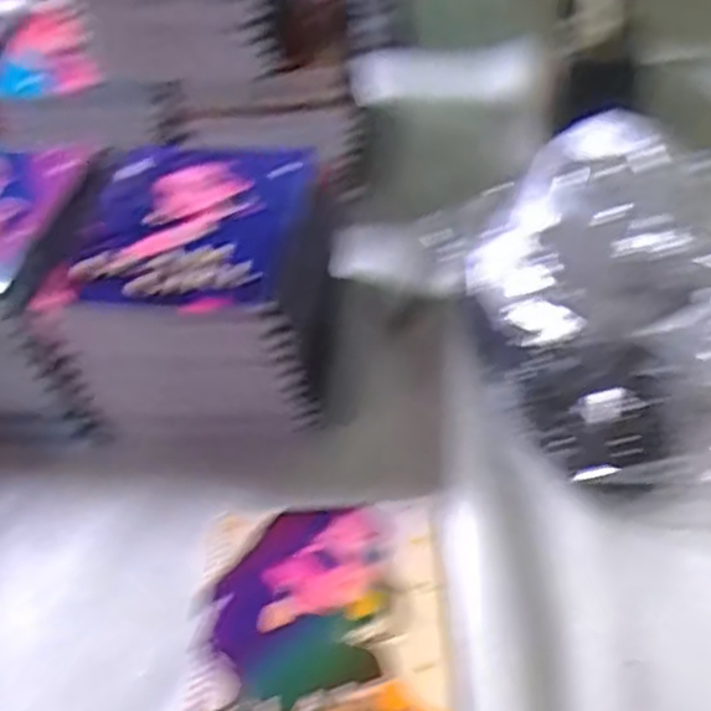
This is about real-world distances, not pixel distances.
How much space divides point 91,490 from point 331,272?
26.5 centimetres

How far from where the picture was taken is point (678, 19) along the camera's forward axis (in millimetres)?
1133

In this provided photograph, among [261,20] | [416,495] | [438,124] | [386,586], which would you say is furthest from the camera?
[438,124]

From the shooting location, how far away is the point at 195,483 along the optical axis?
0.58 meters

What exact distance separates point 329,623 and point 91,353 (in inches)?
9.59

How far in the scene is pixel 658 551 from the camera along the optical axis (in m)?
0.49

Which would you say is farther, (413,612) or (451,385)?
(451,385)

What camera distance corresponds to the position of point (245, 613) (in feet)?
1.60

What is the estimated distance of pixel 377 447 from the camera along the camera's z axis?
580 millimetres

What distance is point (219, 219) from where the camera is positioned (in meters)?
0.61

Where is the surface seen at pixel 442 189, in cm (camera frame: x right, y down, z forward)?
(9.0, -16.2, 89.9)

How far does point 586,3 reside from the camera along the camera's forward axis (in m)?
0.82

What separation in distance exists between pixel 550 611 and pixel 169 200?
38.2 centimetres

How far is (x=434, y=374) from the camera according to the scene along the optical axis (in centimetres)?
62.5

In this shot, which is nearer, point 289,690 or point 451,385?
point 289,690

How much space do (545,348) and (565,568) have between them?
0.13 meters

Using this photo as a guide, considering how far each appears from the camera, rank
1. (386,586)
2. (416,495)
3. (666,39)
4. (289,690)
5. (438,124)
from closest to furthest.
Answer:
(289,690), (386,586), (416,495), (438,124), (666,39)

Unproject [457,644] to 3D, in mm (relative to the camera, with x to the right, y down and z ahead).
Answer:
(57, 163, 457)

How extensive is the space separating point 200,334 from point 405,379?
155mm

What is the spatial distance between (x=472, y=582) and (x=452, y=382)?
0.554 ft

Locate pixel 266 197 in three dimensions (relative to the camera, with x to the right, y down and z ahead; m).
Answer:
(-0.061, -0.106, 0.633)

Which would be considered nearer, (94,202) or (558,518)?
(558,518)

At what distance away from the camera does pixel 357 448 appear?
582 millimetres
